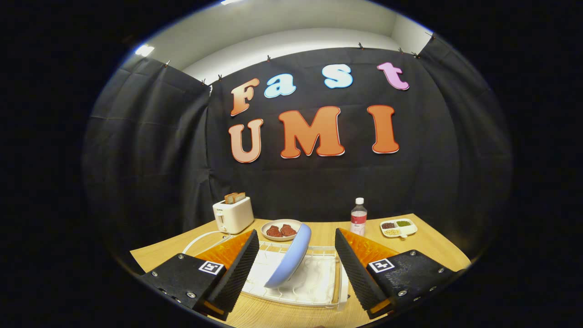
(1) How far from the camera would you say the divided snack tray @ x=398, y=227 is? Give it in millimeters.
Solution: 463 millimeters, roughly.
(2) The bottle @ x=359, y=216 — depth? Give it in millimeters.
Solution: That's 457 millimeters.
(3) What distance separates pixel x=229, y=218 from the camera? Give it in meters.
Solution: I'd say 0.542 meters.
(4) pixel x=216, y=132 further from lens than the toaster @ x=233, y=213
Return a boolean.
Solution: true
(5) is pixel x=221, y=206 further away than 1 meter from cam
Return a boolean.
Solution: false
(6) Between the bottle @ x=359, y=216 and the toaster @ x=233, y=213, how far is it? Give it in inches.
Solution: Best guess: 19.1 inches.
